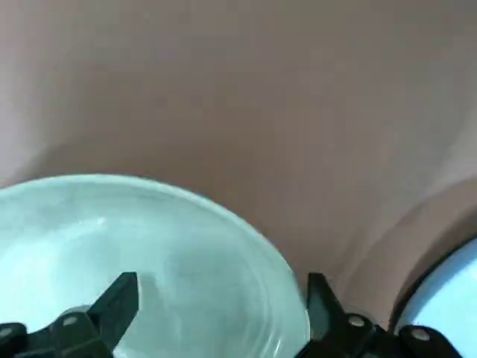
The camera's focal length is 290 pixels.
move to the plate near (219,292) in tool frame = 3 millimetres to the left, then 10 millimetres down, then 2 millimetres forward
